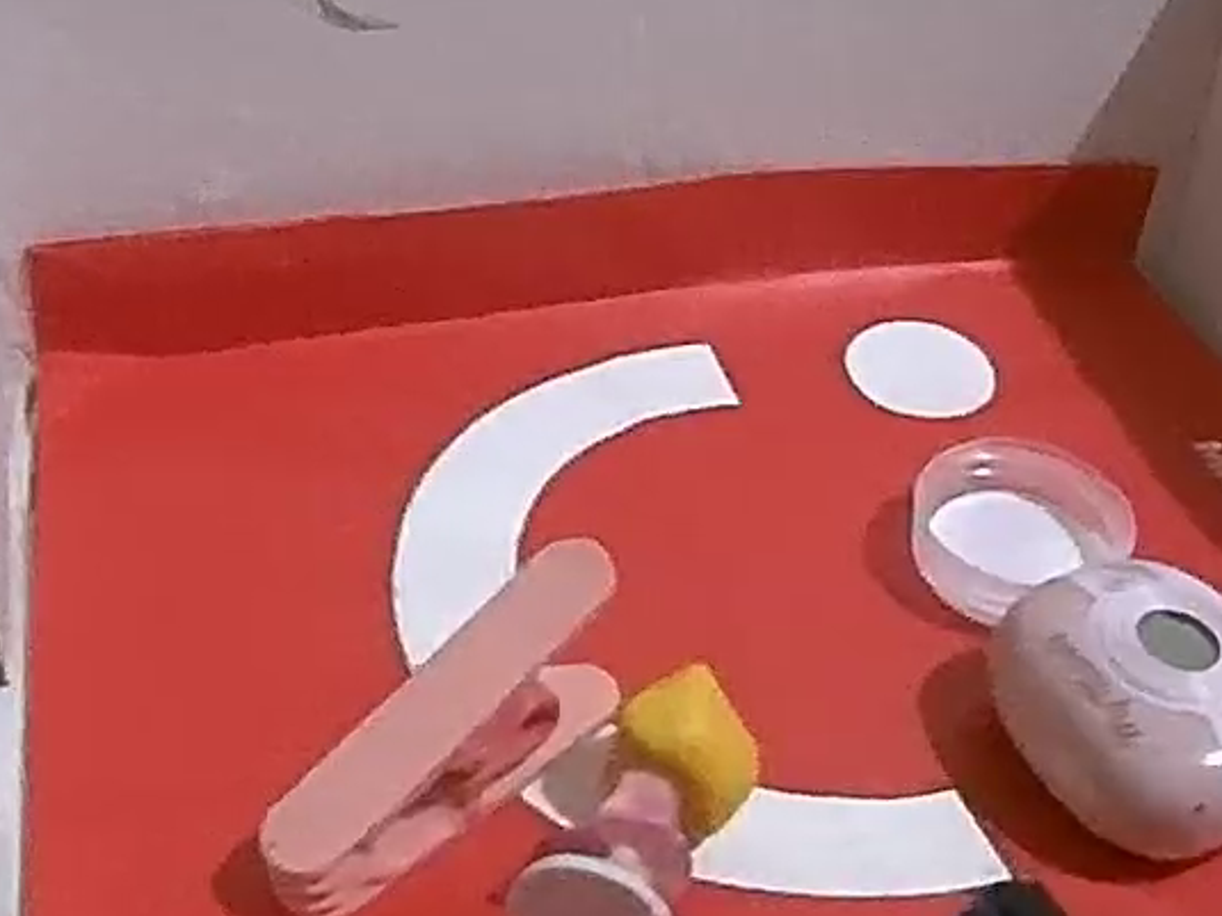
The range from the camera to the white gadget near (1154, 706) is 17.9 centimetres.
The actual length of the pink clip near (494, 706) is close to 5.8 centimetres.
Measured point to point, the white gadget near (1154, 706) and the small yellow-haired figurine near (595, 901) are 8.6 centimetres apart.
